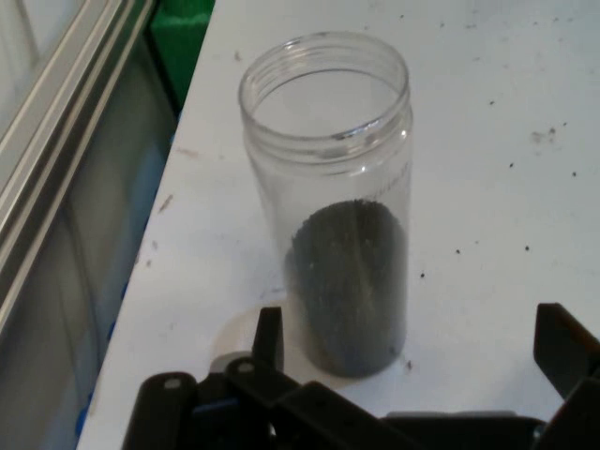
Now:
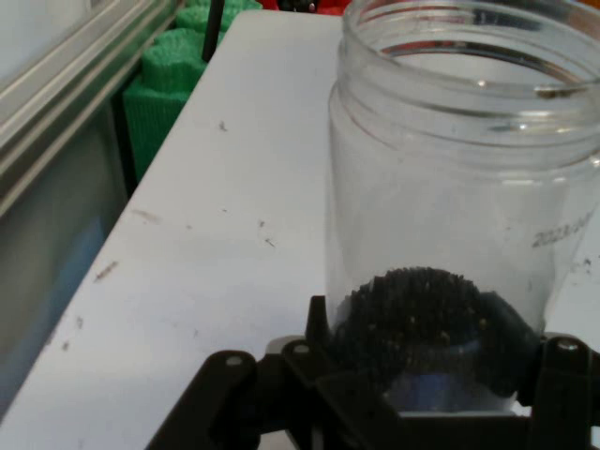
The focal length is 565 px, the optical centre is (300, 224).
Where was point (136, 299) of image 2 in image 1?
[191, 222]
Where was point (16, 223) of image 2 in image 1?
[89, 161]
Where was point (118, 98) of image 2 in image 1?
[148, 31]
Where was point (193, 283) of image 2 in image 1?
[231, 204]
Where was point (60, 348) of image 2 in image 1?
[145, 265]
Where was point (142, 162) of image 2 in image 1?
[179, 85]
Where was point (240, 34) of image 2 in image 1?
out of view
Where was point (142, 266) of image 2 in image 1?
[192, 196]
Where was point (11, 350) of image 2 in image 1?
[109, 263]
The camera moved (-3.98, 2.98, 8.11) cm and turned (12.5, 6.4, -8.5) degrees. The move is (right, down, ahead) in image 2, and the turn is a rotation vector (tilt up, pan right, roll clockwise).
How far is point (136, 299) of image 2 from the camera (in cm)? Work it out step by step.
In image 1: (191, 222)
Lens distortion: small
Corrected for the turn = (191, 222) rotated by (-12.5, -6.4, 8.5) degrees = (113, 327)
Disparity in y = 327 - 299 = 28 px
Pixels from centre = 327 - 224 = 103 px
Depth = (focal length * move down - pixels from centre * move ahead) / disparity = (565 * 2.98 - 103 * 8.11) / 28 = (1683.7 - 835.33) / 28 = 848.37 / 28 = 30.3 cm
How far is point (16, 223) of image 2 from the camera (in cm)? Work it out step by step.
In image 1: (89, 161)
Lens distortion: small
Corrected for the turn = (89, 161) rotated by (-12.5, -6.4, 8.5) degrees = (18, 248)
Disparity in y = 248 - 223 = 25 px
Pixels from centre = 248 - 224 = 24 px
Depth = (focal length * move down - pixels from centre * move ahead) / disparity = (565 * 2.98 - 24 * 8.11) / 25 = (1683.7 - 194.64) / 25 = 1489.06 / 25 = 59.6 cm
